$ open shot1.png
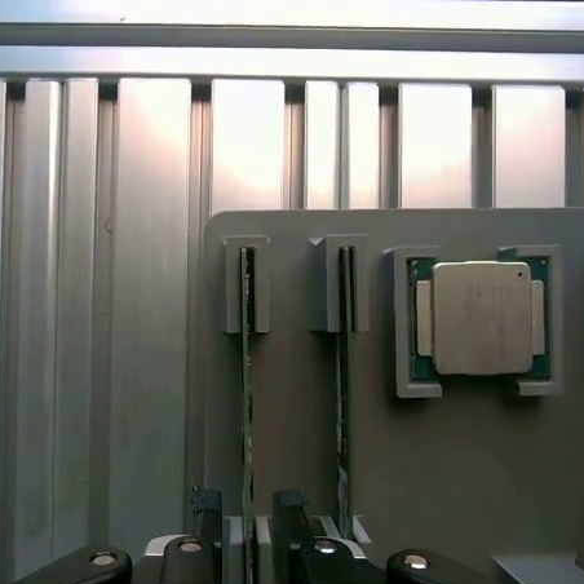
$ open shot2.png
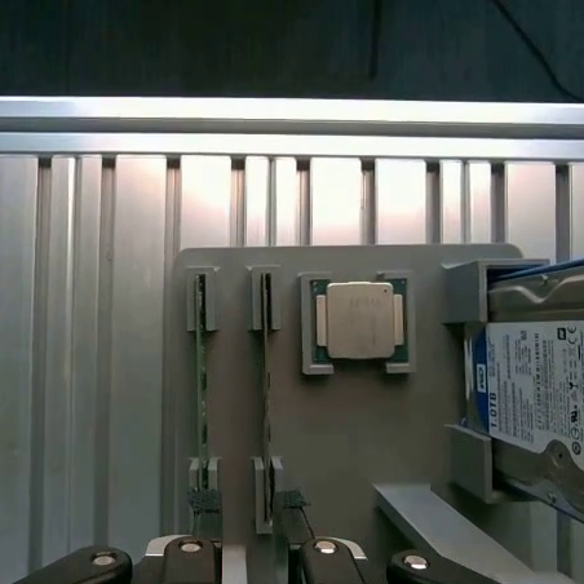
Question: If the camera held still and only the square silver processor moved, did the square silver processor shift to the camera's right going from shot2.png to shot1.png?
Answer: yes

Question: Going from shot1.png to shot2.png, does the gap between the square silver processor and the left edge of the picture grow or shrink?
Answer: shrink

